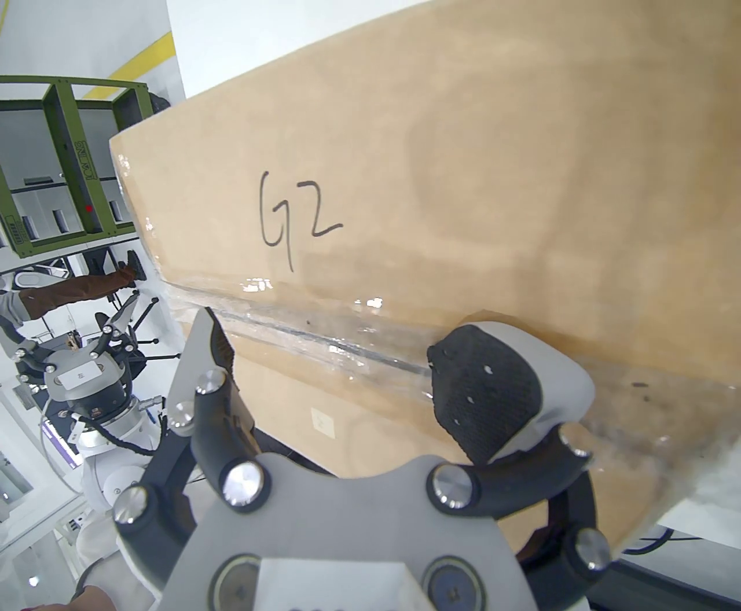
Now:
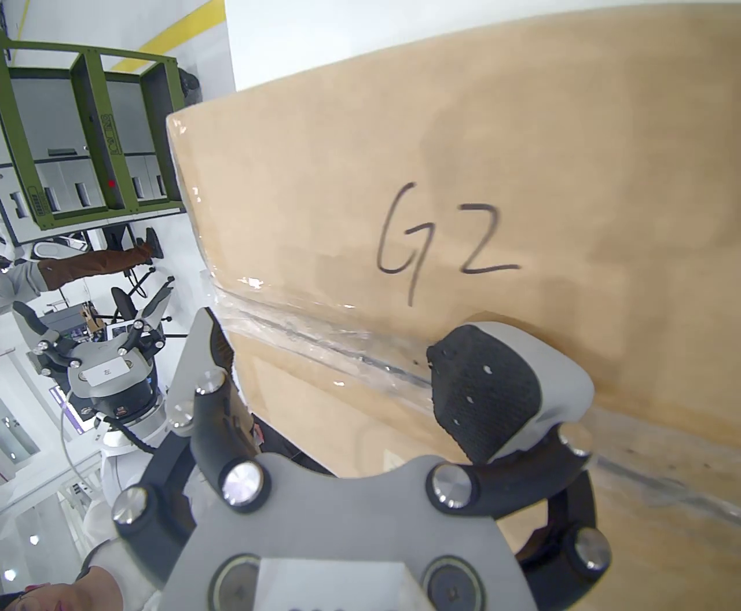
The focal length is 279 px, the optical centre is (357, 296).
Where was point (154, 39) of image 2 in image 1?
[124, 66]
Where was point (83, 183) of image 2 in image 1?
[60, 209]
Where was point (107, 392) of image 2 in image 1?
[82, 394]
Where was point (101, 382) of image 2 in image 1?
[76, 386]
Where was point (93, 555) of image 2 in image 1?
[87, 574]
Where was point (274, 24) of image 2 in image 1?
[216, 52]
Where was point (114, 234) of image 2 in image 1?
[96, 259]
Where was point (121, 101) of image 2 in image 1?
[94, 128]
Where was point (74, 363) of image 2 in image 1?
[49, 368]
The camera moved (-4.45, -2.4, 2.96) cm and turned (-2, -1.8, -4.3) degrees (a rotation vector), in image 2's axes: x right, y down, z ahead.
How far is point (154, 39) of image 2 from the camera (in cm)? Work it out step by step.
In image 1: (124, 66)
Lens distortion: too large to triangulate
Estimated depth: about 136.9 cm
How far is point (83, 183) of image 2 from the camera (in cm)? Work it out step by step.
In image 1: (60, 209)
Lens distortion: too large to triangulate
Estimated depth: about 127.2 cm
